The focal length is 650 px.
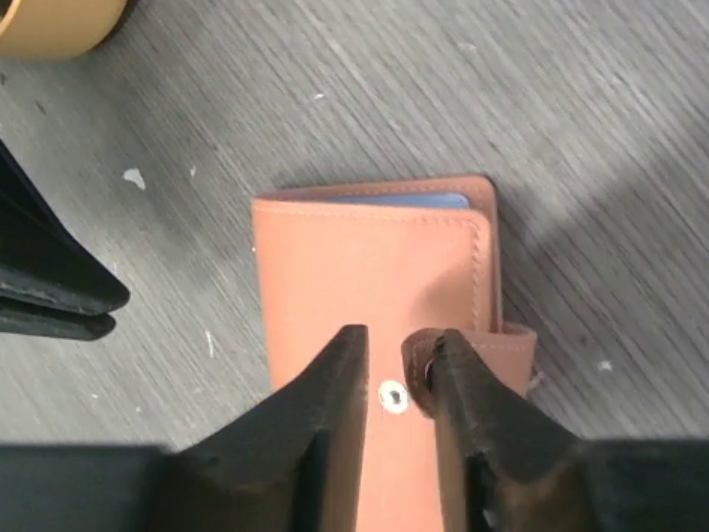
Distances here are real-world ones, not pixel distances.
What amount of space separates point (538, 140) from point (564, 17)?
0.102 ft

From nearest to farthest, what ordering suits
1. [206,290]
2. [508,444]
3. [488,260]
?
[508,444], [488,260], [206,290]

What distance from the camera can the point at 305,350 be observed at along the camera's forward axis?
128 millimetres

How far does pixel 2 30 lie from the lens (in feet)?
0.622

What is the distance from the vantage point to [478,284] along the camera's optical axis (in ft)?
0.527

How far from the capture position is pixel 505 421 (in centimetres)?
9.3

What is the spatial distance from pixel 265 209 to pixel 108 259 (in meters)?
0.094

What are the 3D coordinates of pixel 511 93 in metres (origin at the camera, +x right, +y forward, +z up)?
(0.042, 0.169, 0.046)

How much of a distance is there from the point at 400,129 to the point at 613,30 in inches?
2.47

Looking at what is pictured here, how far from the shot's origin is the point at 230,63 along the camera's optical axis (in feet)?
0.685

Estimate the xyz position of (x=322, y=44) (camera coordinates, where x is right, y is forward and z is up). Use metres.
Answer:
(-0.009, 0.192, 0.065)

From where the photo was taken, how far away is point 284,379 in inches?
4.37

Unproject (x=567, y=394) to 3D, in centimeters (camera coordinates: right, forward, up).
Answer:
(6.0, 18.0, -3.6)

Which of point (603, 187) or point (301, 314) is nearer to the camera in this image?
point (603, 187)

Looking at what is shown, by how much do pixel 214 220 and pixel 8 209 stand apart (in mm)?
60

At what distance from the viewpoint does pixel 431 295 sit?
0.167 metres

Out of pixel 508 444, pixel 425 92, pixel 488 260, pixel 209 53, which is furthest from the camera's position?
pixel 209 53

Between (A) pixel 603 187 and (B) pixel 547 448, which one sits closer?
(B) pixel 547 448

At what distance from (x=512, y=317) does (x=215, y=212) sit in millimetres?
106

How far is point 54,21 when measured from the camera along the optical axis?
19.9 centimetres

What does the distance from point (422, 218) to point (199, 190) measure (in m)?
0.094

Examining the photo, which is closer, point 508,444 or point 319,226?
point 508,444

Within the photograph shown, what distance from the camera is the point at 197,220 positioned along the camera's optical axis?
0.753ft
